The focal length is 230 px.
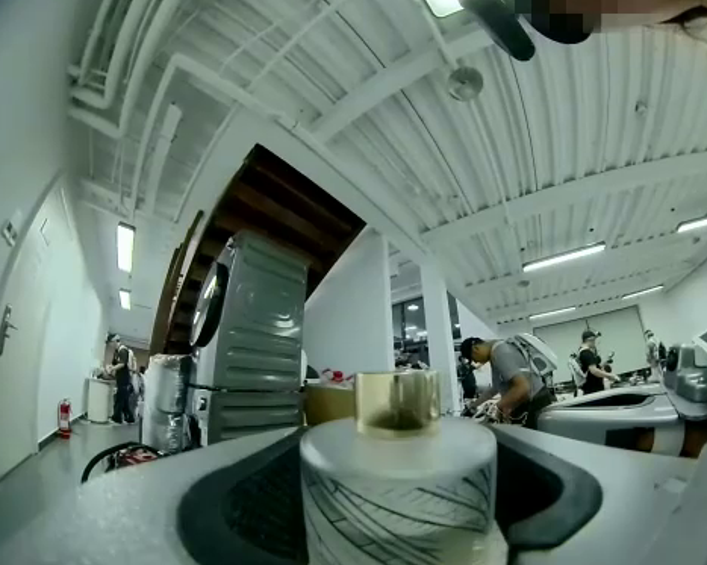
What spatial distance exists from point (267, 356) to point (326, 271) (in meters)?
1.436

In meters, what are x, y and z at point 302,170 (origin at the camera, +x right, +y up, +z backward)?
(-0.381, 0.811, -1.620)

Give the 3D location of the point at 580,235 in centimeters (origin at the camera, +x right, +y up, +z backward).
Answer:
(296.0, 76.3, -218.3)

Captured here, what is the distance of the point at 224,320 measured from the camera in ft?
3.252

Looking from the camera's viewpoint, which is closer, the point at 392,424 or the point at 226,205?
the point at 392,424

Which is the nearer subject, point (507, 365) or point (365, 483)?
point (365, 483)

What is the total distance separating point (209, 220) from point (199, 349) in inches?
41.78

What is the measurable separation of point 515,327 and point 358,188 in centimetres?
437.4

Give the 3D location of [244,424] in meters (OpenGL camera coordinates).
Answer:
(-0.513, -0.616, -0.877)

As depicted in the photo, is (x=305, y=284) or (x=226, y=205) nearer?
(x=305, y=284)

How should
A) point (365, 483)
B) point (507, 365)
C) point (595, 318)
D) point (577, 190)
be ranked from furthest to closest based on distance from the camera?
point (595, 318)
point (577, 190)
point (507, 365)
point (365, 483)

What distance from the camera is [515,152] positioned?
1.518 m

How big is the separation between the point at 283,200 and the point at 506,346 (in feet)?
7.010

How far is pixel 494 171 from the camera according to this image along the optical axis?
1691 millimetres

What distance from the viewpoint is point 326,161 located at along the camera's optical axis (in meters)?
1.558

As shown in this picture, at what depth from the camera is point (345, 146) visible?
169.7cm

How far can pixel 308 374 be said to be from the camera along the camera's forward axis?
190.4cm

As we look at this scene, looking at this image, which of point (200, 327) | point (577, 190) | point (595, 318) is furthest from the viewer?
point (595, 318)

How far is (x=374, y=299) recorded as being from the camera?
204.0cm

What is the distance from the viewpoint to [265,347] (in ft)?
3.596

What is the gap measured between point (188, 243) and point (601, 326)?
6.629m

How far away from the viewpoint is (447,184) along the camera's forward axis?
1937 millimetres

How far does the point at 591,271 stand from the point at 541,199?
258.5cm
